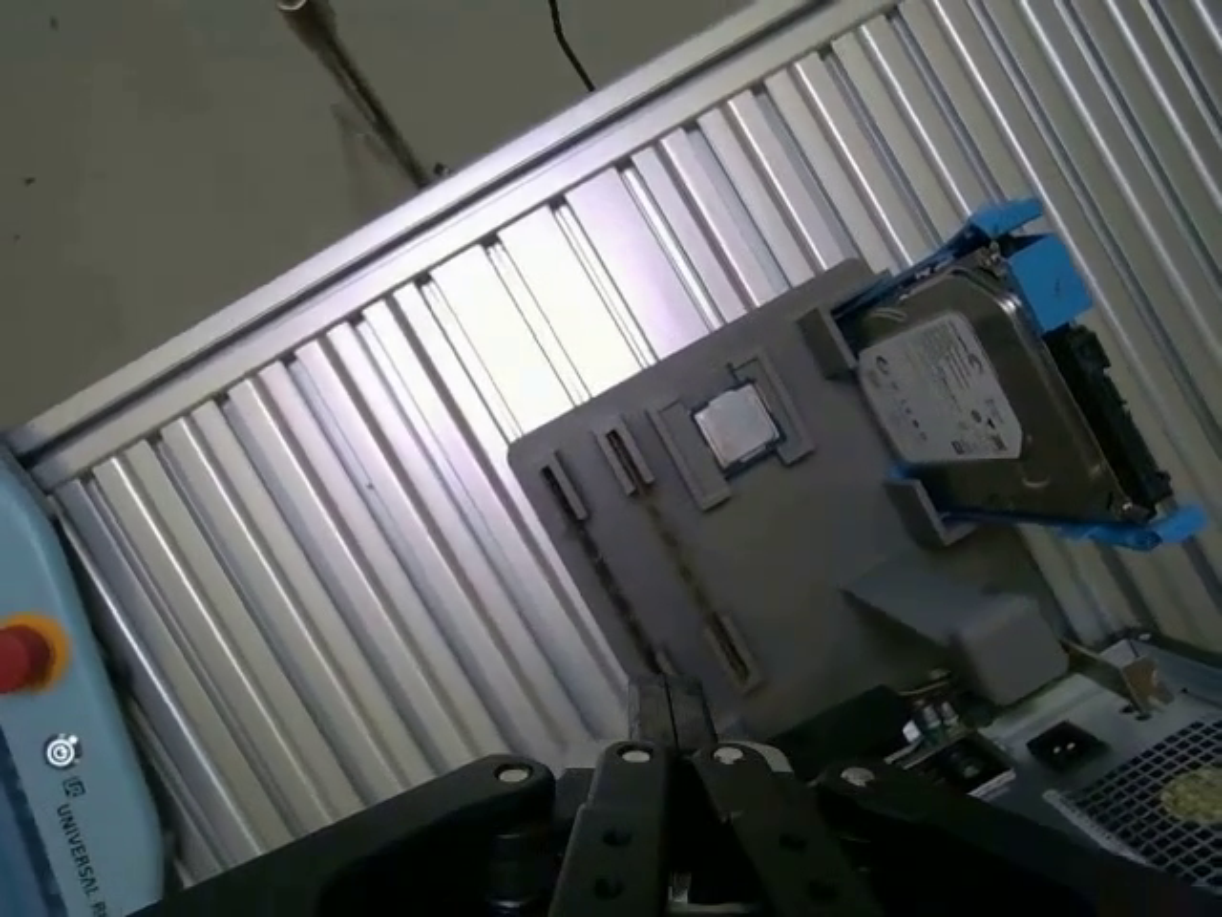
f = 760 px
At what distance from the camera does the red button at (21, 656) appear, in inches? 13.1 in.
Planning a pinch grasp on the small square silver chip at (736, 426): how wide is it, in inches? 1.3 in.
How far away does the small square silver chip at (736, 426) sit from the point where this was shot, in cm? 36.7 cm.
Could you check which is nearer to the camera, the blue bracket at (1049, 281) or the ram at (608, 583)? The blue bracket.
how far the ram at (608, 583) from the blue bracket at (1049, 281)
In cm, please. 23.1 cm.
